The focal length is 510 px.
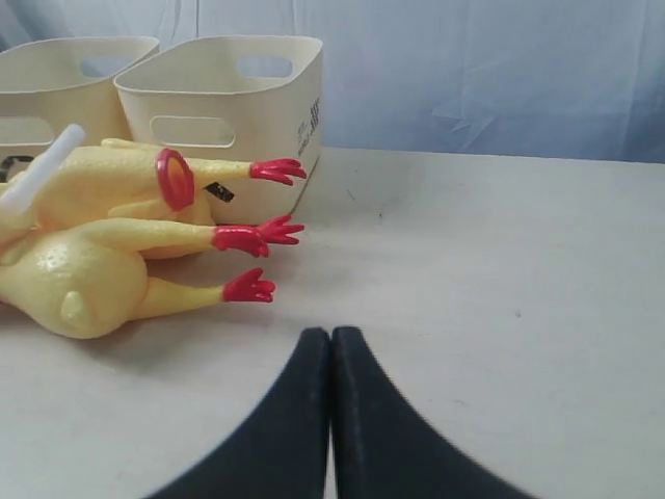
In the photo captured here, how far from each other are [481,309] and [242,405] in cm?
19.6

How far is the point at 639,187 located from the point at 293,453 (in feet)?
1.973

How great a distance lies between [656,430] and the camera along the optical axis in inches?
11.99

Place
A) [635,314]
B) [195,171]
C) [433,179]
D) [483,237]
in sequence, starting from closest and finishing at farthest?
[635,314] < [195,171] < [483,237] < [433,179]

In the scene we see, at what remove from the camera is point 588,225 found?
1.644 feet

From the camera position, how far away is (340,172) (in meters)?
0.634

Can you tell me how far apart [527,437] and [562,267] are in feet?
0.607

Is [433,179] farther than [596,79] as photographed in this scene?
No

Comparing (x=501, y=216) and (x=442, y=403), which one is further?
(x=501, y=216)

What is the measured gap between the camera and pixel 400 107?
0.782 m

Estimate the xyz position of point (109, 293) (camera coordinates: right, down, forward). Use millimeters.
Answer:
(-153, 46, 357)

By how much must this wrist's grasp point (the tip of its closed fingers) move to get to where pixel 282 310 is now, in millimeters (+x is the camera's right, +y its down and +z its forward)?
(-38, 35, 294)

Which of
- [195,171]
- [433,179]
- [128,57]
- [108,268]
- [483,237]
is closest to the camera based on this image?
[108,268]

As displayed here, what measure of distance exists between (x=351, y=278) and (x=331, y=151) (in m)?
0.286

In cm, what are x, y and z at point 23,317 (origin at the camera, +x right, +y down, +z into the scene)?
(-25.1, 7.4, 42.3)

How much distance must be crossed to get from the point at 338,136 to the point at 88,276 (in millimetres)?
549

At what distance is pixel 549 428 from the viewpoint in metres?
0.310

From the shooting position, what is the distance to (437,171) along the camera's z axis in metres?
0.620

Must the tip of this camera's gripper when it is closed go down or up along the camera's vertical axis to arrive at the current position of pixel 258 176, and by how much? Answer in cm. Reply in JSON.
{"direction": "up", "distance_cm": 7.5}

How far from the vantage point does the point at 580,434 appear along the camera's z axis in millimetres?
306

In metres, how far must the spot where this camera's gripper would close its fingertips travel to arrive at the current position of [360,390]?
0.034

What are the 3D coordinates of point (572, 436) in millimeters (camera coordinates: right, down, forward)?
(143, 123, 305)

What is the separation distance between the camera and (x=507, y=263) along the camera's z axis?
0.453 metres

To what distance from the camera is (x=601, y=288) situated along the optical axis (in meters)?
0.417

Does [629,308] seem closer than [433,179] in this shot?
Yes

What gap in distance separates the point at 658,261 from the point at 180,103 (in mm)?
437

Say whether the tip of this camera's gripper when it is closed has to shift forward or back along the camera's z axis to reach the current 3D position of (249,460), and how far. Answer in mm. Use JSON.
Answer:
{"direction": "back", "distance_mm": 52}
